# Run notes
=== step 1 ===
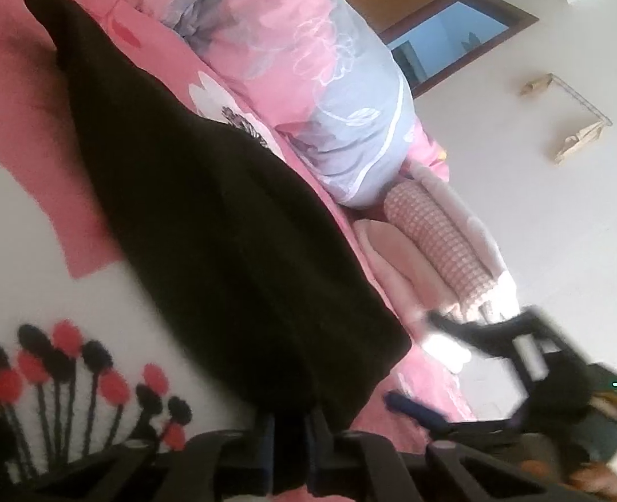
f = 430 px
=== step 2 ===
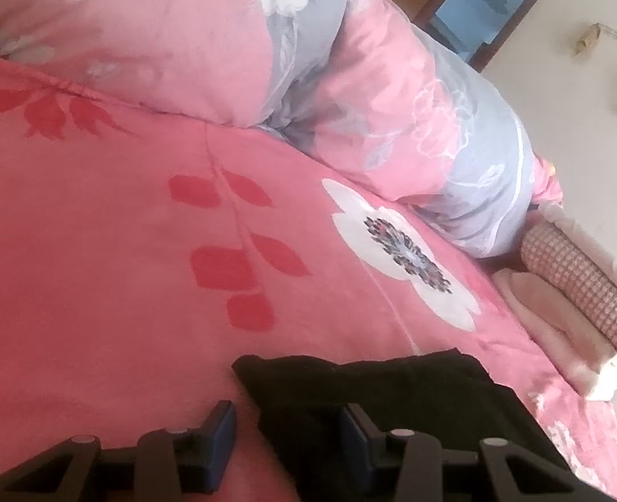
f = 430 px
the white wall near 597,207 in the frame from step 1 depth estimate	60.5 inches
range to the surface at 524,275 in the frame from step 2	27.9 inches
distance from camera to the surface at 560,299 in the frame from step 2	25.1 inches
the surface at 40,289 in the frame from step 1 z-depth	4.3 inches
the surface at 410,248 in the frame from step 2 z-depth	21.3 inches
